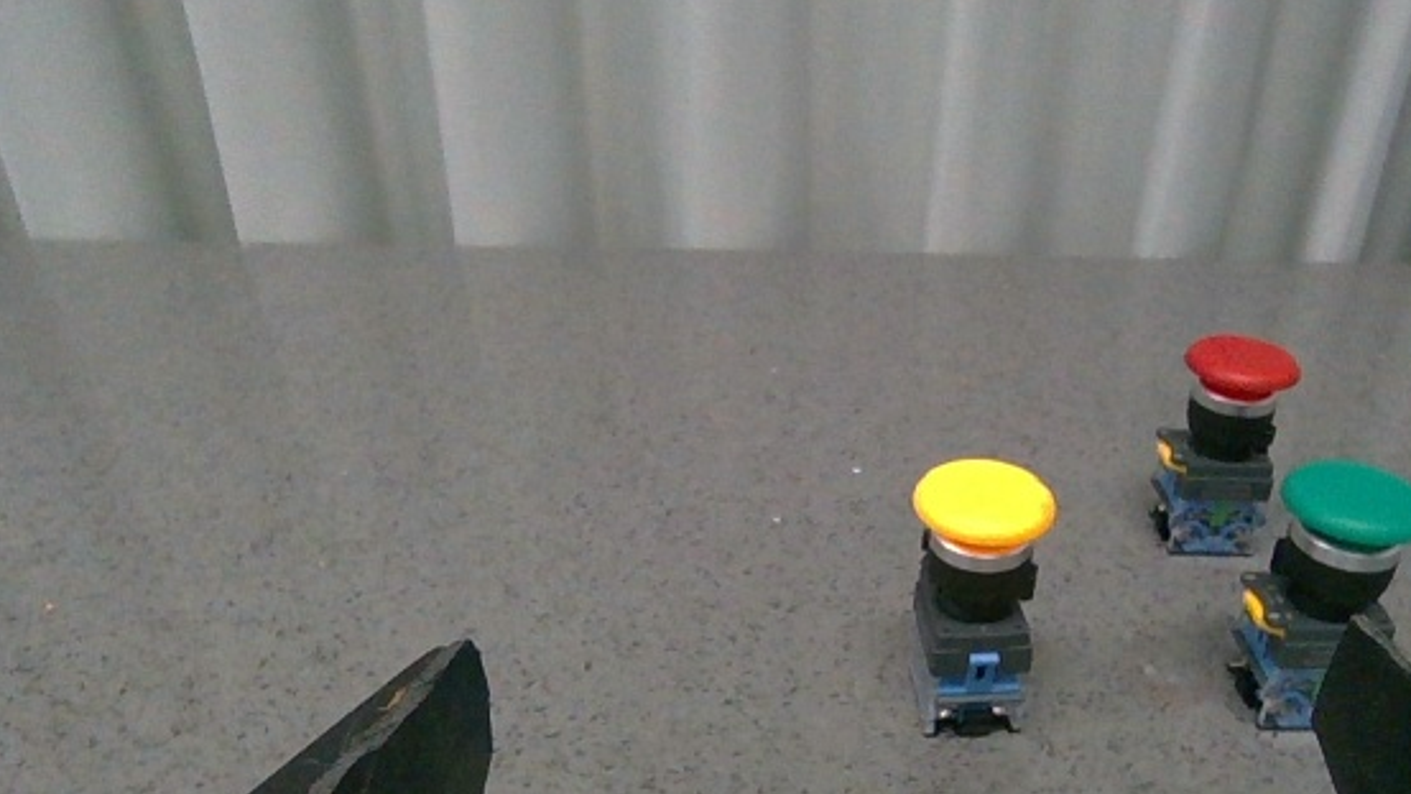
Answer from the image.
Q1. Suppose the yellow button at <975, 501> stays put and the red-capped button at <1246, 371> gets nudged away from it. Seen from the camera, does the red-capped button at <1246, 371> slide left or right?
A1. right

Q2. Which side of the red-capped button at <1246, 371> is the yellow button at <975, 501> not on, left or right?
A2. right

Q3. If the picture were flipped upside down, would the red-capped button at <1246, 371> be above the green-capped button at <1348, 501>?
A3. no

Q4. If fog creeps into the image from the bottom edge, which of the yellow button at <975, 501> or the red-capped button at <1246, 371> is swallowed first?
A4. the yellow button

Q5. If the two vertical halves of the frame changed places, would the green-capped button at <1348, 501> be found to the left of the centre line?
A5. yes

